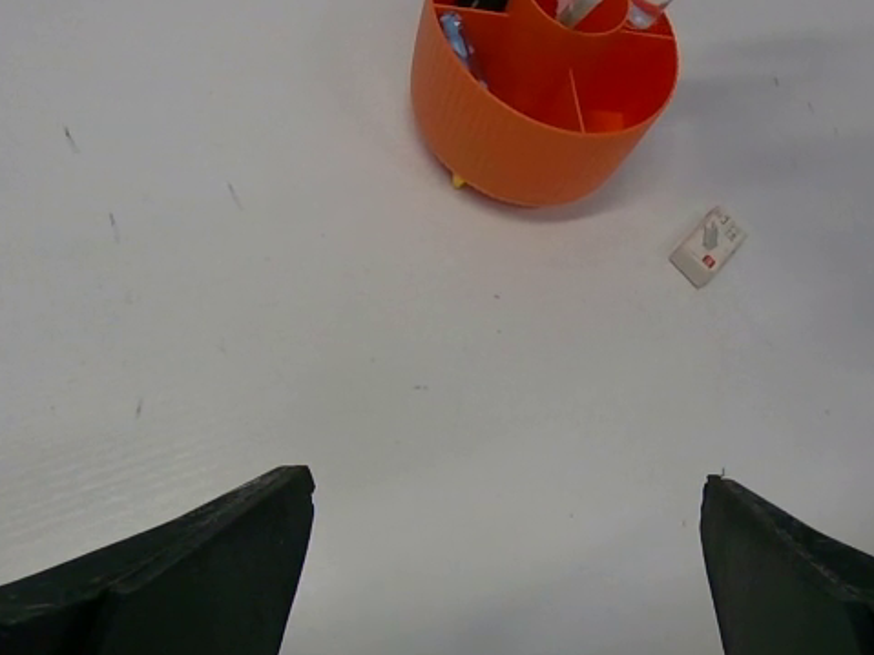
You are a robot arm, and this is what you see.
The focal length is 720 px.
Input: Along the viewing direction, how far away is the white eraser?
Output: 48.4 cm or so.
Input: To grasp the white eraser, what opening width is needed?
Output: roughly 3.0 cm
Input: please estimate depth for the round orange container
Output: Roughly 38.2 cm.
